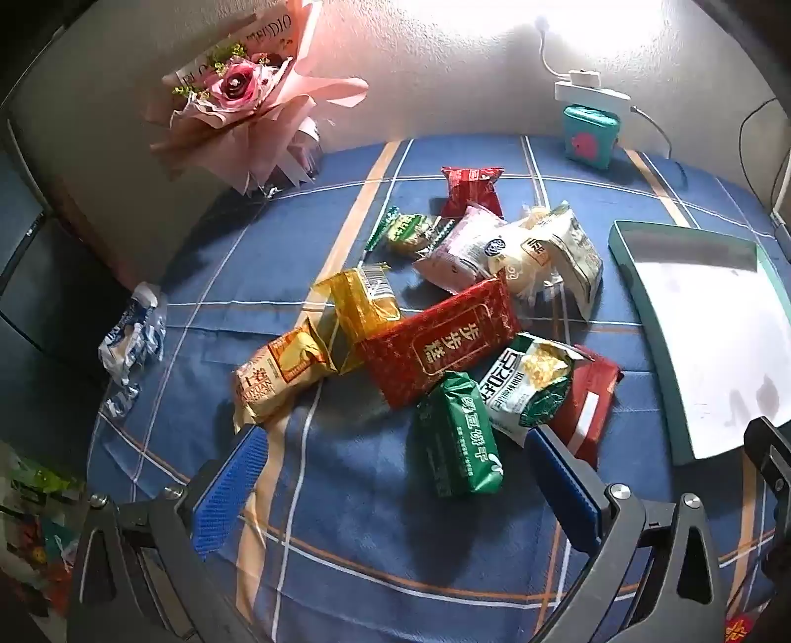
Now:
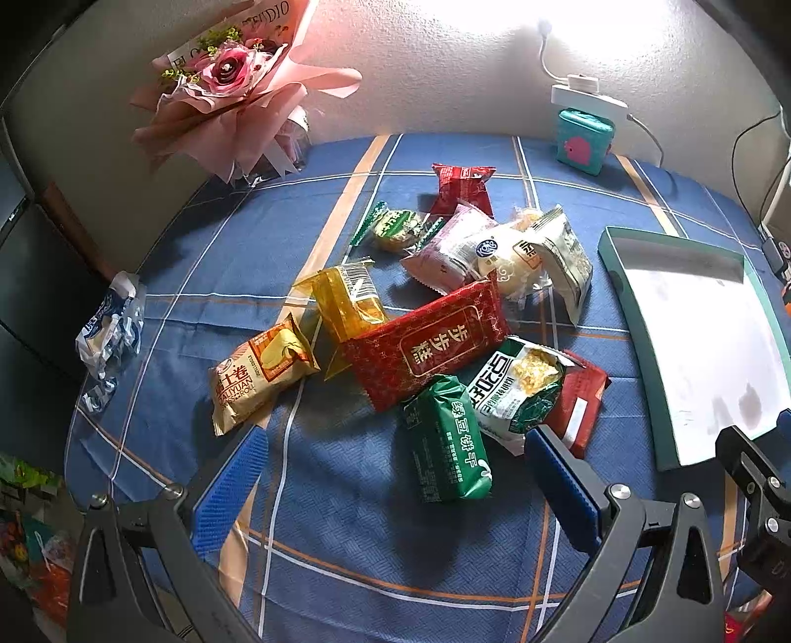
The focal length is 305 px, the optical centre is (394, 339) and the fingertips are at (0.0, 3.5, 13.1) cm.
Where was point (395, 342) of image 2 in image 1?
[408, 341]
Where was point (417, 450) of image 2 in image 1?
[430, 446]
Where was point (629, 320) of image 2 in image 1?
[641, 314]
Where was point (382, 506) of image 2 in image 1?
[396, 502]
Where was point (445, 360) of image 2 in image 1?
[457, 358]
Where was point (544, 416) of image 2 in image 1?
[555, 411]
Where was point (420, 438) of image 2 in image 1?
[433, 434]
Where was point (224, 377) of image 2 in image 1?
[244, 379]
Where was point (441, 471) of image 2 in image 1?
[453, 465]
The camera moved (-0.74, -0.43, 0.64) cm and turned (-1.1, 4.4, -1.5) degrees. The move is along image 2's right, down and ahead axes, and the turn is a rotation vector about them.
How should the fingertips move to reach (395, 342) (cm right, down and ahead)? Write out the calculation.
Match in image 1: (408, 341)
Lens distortion: too large to triangulate
Depth by eye: about 20.3 cm
Right of the camera = (x - centre x) * depth / focal length = (395 - 394) * 20.3 / 305 = 0.1 cm
Down from the camera = (y - centre y) * depth / focal length = (342 - 339) * 20.3 / 305 = 0.2 cm
From the fingertips = (right, down, depth) - fingertips = (0.1, 0.2, 20.3) - (0.0, 3.5, 13.1) = (0.1, -3.3, 7.2) cm
Between the fingers? no
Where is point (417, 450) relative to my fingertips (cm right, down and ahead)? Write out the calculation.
Match in image 1: (430, 446)
Lens distortion: small
Without the rotation = (430, 446) rotated by (1.1, -4.4, 1.5) degrees = (404, 439)
Shift in x = 404 - 417 = -13 px
Pixels from centre = 404 - 394 = 10 px
Depth = (focal length * move right - pixels from centre * move ahead) / shift = (305 * (-0.74) - 10 * 0.64) / (-13) = (-225.7 - 6.4) / (-13) = -232.1 / (-13) = 17.9 cm
Right of the camera: about 1.4 cm
Down from the camera: about 6.8 cm
From the fingertips = (right, down, depth) - fingertips = (1.4, 6.8, 17.9) - (0.0, 3.5, 13.1) = (1.4, 3.3, 4.8) cm
Between the fingers? no
